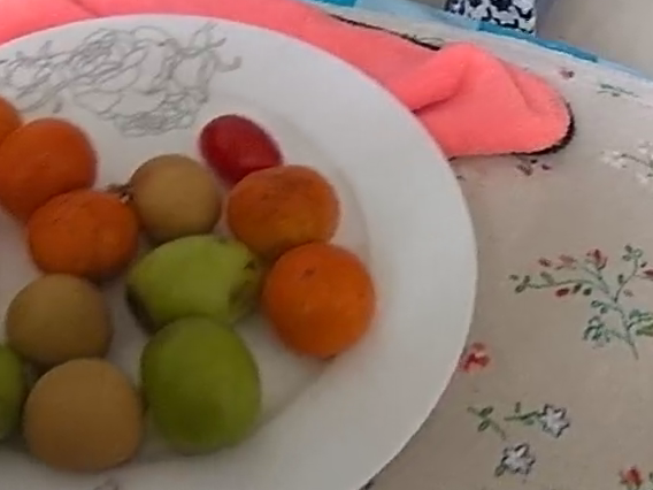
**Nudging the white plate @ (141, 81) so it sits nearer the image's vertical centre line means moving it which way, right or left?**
right

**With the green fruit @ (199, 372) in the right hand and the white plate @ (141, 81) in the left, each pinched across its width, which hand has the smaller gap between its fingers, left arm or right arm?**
right arm

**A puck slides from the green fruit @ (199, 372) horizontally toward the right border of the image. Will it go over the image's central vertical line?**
yes

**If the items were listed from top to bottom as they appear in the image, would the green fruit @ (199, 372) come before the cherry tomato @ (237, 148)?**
no

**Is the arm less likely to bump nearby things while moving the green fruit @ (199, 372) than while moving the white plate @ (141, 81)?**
yes

